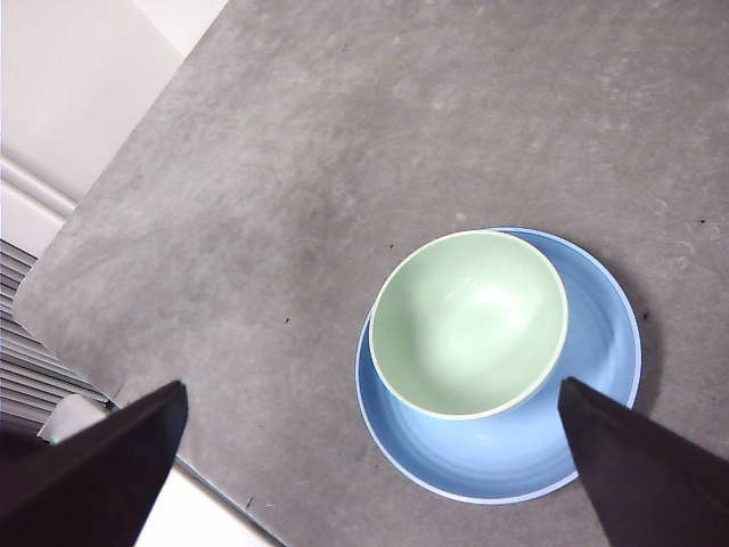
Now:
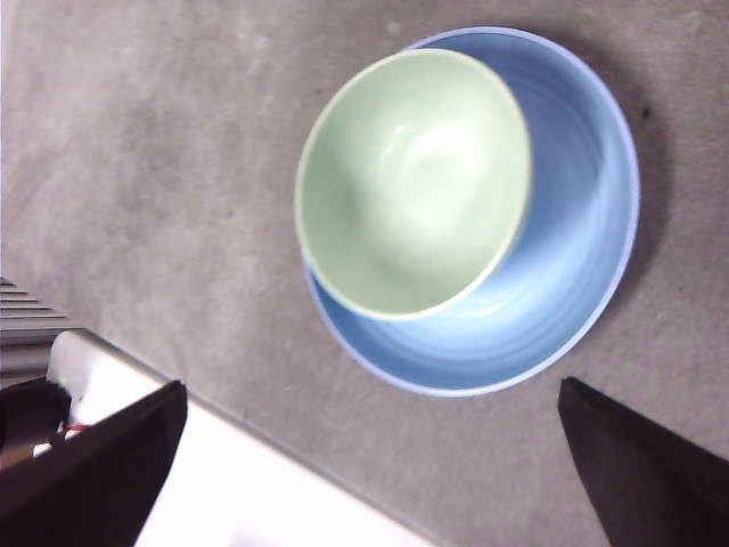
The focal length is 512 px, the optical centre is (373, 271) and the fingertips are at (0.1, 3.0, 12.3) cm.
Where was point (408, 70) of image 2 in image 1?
[480, 243]
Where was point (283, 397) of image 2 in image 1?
[294, 490]
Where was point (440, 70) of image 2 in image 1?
[507, 249]
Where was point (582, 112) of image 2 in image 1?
[600, 303]
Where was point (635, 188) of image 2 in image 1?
[637, 365]
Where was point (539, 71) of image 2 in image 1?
[570, 269]
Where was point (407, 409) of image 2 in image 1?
[417, 519]
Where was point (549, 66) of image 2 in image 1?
[579, 267]
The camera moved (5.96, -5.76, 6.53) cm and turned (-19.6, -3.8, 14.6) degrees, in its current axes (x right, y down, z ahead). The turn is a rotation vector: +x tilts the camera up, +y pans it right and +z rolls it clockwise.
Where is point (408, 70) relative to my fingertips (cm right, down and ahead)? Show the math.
Match in image 1: (480, 243)
Lens distortion: small
Without the rotation = (480, 243) rotated by (19.6, 3.8, -14.6) degrees = (492, 21)
Disparity in x = 492 - 408 = 84 px
Pixels from centre = 492 - 373 = 119 px
Depth = (focal length * move right - pixels from centre * move ahead) / disparity = (512 * 5.96 - 119 * 6.53) / 84 = (3051.52 - 777.07) / 84 = 2274.45 / 84 = 27.1 cm
Right of the camera = (x - centre x) * depth / focal length = (408 - 373) * 27.1 / 512 = 1.9 cm
Down from the camera = (y - centre y) * depth / focal length = (70 - 271) * 27.1 / 512 = -10.6 cm
Offset = (right, down, depth) - fingertips = (1.9, -10.6, 27.1) - (0.1, 3.0, 12.3) = (1.8, -13.6, 14.8) cm
Between the fingers? no
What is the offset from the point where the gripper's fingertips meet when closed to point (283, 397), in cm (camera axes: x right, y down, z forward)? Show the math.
Match in image 1: (294, 490)
Lens distortion: small
Without the rotation = (294, 490) rotated by (19.6, 3.8, -14.6) degrees = (365, 311)
Disparity in y = 311 - 397 = -86 px
Pixels from centre = 311 - 271 = 40 px
Depth = (focal length * move down - pixels from centre * move ahead) / disparity = (512 * (-5.76) - 40 * 6.53) / (-86) = (-2949.12 - 261.2) / (-86) = -3210.32 / (-86) = 37.3 cm
Right of the camera = (x - centre x) * depth / focal length = (283 - 373) * 37.3 / 512 = -6.6 cm
Down from the camera = (y - centre y) * depth / focal length = (397 - 271) * 37.3 / 512 = 9.2 cm
Offset = (right, down, depth) - fingertips = (-6.6, 9.2, 37.3) - (0.1, 3.0, 12.3) = (-6.7, 6.2, 25.0) cm
Between the fingers? no
